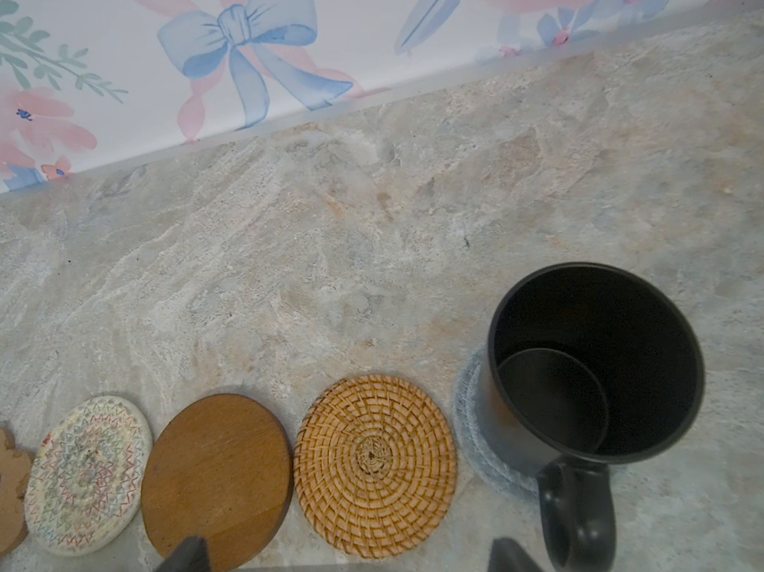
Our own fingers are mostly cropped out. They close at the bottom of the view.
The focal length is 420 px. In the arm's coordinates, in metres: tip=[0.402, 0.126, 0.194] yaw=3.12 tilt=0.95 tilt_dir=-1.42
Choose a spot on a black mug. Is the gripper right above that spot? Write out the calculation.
Black mug: pixel (591, 381)
Going straight down, the gripper lands at: (410, 548)
Gap right in the picture ≈ 0.115 m
Gap up in the picture ≈ 0.084 m
Picture right, in the arm's axes = (cos(yaw), sin(yaw)) = (cos(3.12), sin(3.12)) = (-1.000, 0.022)
Picture up, in the arm's axes = (-sin(yaw), cos(yaw)) = (-0.022, -1.000)
Move = gap right · picture right + gap up · picture up = 0.115 · (-1.000, 0.022) + 0.084 · (-0.022, -1.000) = (-0.117, -0.081) m
New position = tip + move = (0.402, 0.126) + (-0.117, -0.081) = (0.285, 0.045) m
Length of the move = √((-0.117)² + (-0.081)²) = 0.142 m
Lined up (within 0.02 m)? 0.142 ≥ 0.02, so no
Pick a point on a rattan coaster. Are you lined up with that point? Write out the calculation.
Rattan coaster: pixel (376, 456)
Going straight down, the gripper lands at: (410, 548)
Gap right in the picture ≈ -0.018 m
Gap up in the picture ≈ 0.051 m
Picture right, in the arm's axes = (cos(yaw), sin(yaw)) = (cos(3.12), sin(3.12)) = (-1.000, 0.022)
Picture up, in the arm's axes = (-sin(yaw), cos(yaw)) = (-0.022, -1.000)
Move = gap right · picture right + gap up · picture up = -0.018 · (-1.000, 0.022) + 0.051 · (-0.022, -1.000) = (0.017, -0.051) m
New position = tip + move = (0.402, 0.126) + (0.017, -0.051) = (0.419, 0.075) m
Length of the move = √(0.017² + (-0.051)²) = 0.054 m
Lined up (within 0.02 m)? 0.054 ≥ 0.02, so no
